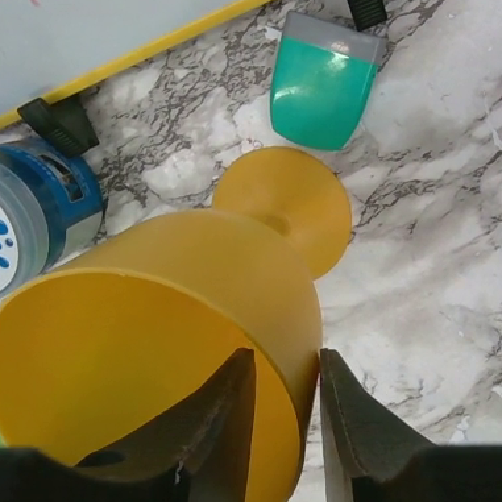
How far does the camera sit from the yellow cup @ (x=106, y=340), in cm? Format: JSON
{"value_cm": 16.7}
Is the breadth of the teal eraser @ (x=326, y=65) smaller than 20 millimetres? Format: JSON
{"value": false}
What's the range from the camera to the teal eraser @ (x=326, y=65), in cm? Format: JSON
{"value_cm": 21.7}
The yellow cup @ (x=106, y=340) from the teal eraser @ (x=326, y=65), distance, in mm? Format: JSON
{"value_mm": 143}
